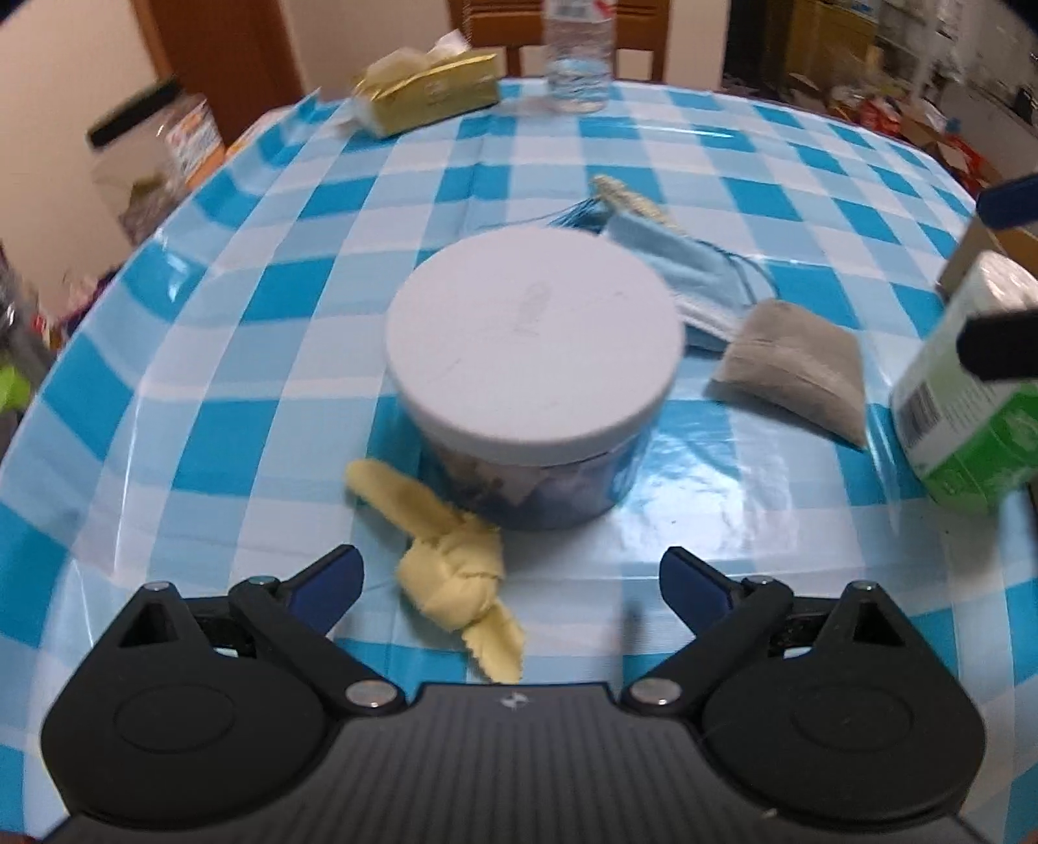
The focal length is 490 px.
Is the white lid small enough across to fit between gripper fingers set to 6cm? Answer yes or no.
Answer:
no
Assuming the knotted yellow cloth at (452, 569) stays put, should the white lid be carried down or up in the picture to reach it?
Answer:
down
